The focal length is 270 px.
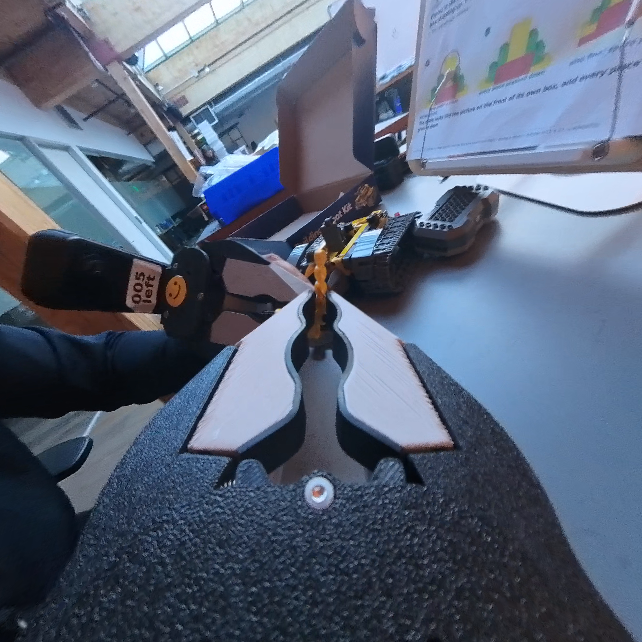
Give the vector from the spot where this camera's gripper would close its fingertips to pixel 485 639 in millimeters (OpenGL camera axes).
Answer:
(23, -57, 116)

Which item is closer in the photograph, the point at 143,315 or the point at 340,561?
the point at 340,561

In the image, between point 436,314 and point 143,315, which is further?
point 143,315

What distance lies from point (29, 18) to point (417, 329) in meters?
5.88

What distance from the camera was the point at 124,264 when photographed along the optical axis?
186mm

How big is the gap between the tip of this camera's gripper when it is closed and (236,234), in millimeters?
618

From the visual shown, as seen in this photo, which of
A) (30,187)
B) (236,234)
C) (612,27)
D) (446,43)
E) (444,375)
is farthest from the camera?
(30,187)

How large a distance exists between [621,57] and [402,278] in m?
0.21

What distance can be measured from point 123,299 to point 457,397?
21.5 cm

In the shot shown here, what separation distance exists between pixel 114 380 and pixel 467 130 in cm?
52.1

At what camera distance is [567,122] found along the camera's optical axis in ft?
0.69

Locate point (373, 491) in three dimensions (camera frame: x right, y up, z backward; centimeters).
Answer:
(1.0, -3.3, -5.2)

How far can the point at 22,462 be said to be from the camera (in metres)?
0.27

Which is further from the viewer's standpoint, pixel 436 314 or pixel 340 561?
pixel 436 314

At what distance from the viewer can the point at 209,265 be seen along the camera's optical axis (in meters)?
0.21

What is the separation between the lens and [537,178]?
0.33m

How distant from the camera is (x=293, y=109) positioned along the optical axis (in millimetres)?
697

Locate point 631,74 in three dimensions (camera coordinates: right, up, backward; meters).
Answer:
(0.204, 0.162, -0.177)

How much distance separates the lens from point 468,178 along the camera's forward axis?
1.419 feet

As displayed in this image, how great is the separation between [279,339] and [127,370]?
0.35 m

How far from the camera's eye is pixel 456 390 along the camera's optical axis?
79 millimetres

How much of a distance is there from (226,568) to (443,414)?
2.27 inches

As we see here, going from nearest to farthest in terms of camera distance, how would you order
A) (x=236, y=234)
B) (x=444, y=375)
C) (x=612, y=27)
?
1. (x=444, y=375)
2. (x=612, y=27)
3. (x=236, y=234)

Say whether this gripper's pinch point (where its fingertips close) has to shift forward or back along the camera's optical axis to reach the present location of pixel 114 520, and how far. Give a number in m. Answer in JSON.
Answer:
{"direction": "back", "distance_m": 0.102}

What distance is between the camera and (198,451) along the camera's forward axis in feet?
0.21

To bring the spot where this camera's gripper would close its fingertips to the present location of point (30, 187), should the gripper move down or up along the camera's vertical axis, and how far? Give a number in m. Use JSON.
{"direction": "up", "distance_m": 1.594}

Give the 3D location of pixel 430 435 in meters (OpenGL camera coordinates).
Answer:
(0.027, -0.028, -0.067)
